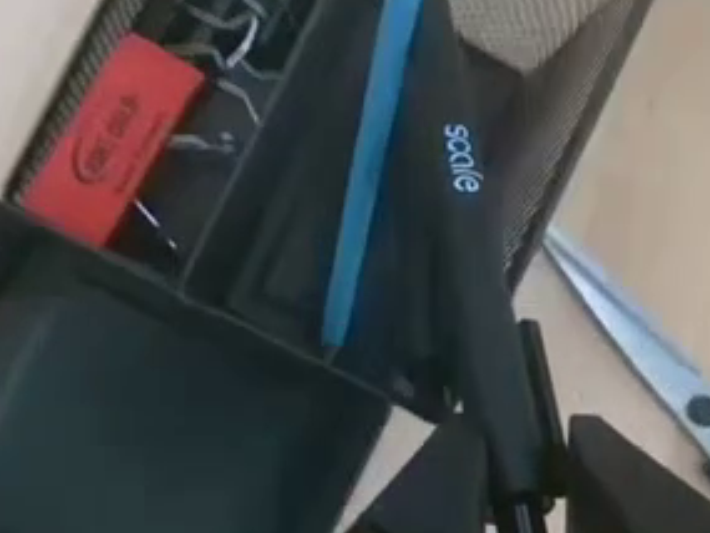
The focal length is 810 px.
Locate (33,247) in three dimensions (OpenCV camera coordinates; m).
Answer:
(-0.083, -0.004, 0.215)

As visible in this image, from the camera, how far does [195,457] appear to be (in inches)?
8.89

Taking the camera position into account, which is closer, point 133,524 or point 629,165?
point 133,524

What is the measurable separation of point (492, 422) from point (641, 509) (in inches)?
1.18

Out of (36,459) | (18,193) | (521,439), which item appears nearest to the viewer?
(521,439)

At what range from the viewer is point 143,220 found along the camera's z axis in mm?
194

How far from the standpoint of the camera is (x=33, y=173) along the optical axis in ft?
0.63

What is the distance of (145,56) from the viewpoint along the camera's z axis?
0.20 metres

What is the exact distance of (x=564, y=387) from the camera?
0.802 ft

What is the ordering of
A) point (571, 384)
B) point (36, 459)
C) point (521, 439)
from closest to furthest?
point (521, 439)
point (36, 459)
point (571, 384)

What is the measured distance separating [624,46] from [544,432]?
84mm

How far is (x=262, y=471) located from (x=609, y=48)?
0.476 ft

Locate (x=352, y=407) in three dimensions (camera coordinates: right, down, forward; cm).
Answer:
(0.0, 4.0, 22.7)

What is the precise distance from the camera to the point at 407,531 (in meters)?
0.07

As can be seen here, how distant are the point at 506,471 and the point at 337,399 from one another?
0.14 meters

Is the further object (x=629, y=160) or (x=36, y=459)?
(x=629, y=160)

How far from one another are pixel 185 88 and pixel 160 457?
0.329ft

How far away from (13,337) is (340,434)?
0.304 ft

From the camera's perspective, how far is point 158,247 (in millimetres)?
196

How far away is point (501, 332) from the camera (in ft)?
0.36

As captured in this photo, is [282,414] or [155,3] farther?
[282,414]

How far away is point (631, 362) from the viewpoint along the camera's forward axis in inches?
9.64

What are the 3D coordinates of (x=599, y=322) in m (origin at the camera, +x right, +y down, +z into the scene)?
(0.076, 0.018, 0.245)
